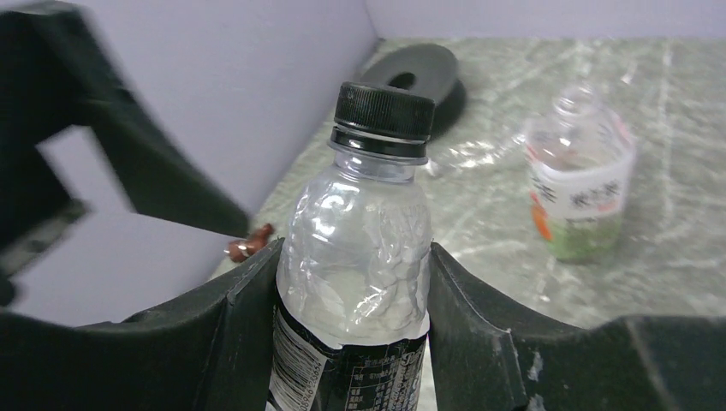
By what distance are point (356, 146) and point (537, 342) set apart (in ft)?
0.251

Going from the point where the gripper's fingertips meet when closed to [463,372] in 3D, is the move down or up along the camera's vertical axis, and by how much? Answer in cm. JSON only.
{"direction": "down", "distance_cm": 1.8}

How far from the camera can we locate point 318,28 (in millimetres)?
747

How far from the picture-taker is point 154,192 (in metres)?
0.184

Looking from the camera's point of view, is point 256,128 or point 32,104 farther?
point 256,128

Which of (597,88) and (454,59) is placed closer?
(597,88)

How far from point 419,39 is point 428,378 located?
2.211ft

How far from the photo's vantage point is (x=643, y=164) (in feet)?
1.510

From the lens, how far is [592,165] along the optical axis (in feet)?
0.999

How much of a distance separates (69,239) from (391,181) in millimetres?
585

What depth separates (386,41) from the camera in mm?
856

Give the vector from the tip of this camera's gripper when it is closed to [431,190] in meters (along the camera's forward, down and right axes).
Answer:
(0.423, -0.039, 0.100)

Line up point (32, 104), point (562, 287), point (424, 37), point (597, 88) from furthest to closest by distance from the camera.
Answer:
point (424, 37) > point (597, 88) > point (562, 287) > point (32, 104)

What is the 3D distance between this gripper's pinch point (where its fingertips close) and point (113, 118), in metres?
0.121

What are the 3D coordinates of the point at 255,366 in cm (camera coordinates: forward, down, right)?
(10.3, 4.6, -3.2)

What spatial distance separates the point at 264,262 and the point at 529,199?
45.6 cm

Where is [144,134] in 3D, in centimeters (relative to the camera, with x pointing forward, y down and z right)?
(16.7, -3.2, -10.2)

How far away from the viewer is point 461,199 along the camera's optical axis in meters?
0.542

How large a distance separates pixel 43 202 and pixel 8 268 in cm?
3.4

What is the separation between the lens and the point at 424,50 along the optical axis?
25.88 inches

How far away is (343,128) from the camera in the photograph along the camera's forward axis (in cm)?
11.0

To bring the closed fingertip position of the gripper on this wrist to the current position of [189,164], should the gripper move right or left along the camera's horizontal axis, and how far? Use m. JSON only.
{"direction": "left", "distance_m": 0.079}

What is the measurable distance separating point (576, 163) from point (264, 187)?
1.871 feet

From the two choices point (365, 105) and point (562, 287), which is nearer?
point (365, 105)

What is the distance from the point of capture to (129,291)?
59.0 cm

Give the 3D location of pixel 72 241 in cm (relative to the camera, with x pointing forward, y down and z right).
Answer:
(51.4, 5.2, -41.6)

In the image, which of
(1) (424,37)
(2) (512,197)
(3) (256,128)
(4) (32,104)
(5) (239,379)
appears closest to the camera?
(5) (239,379)
